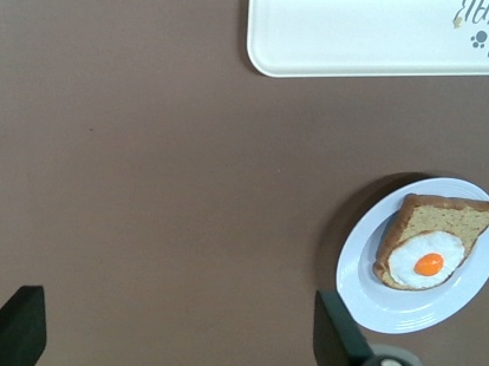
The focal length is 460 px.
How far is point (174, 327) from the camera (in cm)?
55.9
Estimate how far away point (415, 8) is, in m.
0.475
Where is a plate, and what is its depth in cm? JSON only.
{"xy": [383, 308], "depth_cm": 57.8}
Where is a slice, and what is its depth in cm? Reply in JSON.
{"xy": [426, 219], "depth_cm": 51.6}
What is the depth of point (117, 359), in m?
0.560
